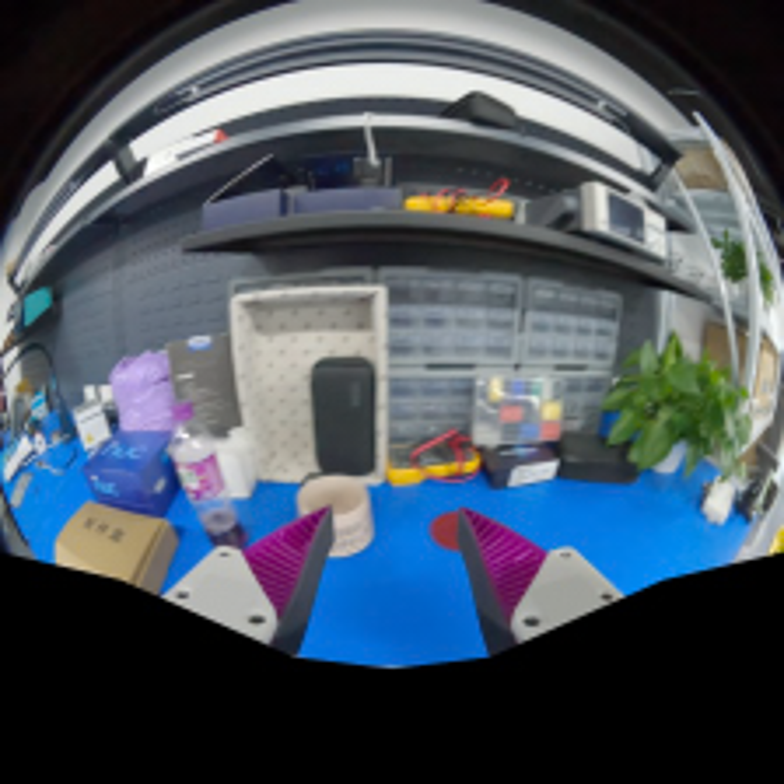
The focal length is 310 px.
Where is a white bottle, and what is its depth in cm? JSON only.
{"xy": [236, 456], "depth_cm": 46.4}
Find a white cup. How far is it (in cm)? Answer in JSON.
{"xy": [348, 516], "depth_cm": 35.7}
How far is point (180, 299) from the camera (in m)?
0.65
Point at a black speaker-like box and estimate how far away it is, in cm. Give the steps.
Location: (344, 414)
Edge pixels: (313, 416), (372, 416)
Span in pixels = 372 - 313 = 59 px
Physical span ~ 10.0 cm
Distance = focal length * physical span / span in pixels = 310 * 10.0 / 59 = 52.5 cm
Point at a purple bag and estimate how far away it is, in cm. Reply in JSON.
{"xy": [148, 390], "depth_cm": 47.8}
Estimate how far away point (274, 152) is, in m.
0.45
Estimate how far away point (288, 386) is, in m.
0.56
